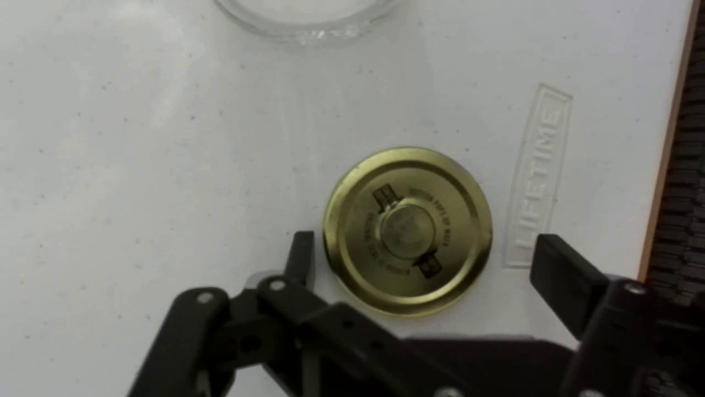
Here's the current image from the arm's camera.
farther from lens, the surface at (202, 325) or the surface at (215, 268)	surface at (215, 268)
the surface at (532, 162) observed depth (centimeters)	16.7
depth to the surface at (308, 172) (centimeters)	16.2
